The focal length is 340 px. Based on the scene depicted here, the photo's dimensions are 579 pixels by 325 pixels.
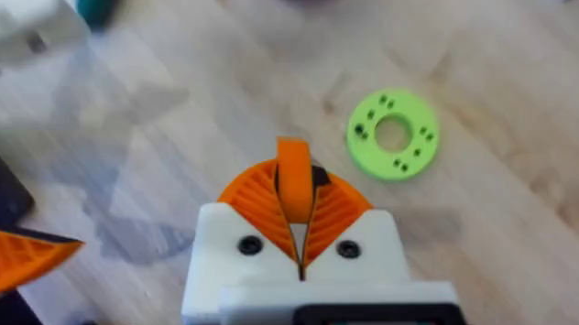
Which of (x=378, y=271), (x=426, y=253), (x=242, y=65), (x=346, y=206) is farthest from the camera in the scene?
(x=242, y=65)

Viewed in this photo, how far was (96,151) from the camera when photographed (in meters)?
0.363

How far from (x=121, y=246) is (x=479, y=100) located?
0.399 meters

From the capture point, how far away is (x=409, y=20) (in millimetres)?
349

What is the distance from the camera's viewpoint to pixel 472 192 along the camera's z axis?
0.331 meters

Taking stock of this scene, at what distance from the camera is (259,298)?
10.2 centimetres

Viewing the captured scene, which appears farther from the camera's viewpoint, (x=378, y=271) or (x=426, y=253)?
(x=426, y=253)

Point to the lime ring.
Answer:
[393, 135]

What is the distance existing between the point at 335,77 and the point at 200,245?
26.3 centimetres

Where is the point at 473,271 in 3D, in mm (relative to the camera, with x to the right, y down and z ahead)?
(179, 106, 324)

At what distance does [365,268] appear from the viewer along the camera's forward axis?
5.04 inches

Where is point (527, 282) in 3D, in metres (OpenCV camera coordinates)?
(0.229, 0.116, 0.320)

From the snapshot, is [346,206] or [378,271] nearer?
[378,271]

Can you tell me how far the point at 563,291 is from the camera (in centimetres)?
31.6

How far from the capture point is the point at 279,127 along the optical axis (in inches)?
13.81

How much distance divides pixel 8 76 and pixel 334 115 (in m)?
0.365

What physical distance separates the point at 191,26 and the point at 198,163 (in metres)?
0.151

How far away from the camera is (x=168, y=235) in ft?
1.145
